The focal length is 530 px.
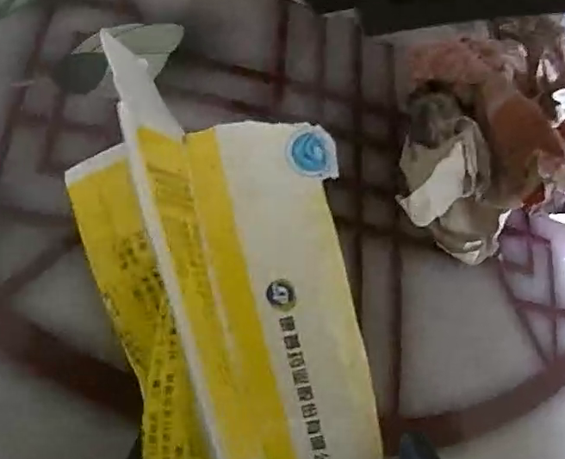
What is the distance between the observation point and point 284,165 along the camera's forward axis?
0.107 metres

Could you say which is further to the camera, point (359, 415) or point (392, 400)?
point (392, 400)

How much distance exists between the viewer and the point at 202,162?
10.4 centimetres

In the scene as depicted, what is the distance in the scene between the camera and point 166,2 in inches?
6.29

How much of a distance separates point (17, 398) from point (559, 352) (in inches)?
7.38

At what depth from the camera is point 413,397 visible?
152mm

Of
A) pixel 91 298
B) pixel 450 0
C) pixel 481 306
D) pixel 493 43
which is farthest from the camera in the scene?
pixel 481 306

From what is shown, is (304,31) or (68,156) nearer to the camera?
(68,156)

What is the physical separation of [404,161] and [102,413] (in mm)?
120

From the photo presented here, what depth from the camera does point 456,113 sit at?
5.43 inches

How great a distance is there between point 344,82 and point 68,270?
0.109 meters

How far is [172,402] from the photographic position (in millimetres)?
93

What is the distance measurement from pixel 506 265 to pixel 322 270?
107 millimetres

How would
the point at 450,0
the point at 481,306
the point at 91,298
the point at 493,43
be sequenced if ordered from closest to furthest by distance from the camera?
1. the point at 450,0
2. the point at 91,298
3. the point at 493,43
4. the point at 481,306

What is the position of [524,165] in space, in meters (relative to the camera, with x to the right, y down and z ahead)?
(0.065, -0.019, 0.133)

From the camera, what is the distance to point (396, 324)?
0.514 feet

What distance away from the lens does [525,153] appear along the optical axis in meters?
0.132

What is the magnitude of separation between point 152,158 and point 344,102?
0.329 feet

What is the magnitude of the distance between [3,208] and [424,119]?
11.4cm

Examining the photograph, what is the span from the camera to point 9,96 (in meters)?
0.131

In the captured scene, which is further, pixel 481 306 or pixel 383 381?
pixel 481 306

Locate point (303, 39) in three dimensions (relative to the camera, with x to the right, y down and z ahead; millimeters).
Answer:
(7, -67, 177)

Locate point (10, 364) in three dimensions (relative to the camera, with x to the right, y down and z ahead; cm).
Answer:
(-6.5, 3.0, 11.1)
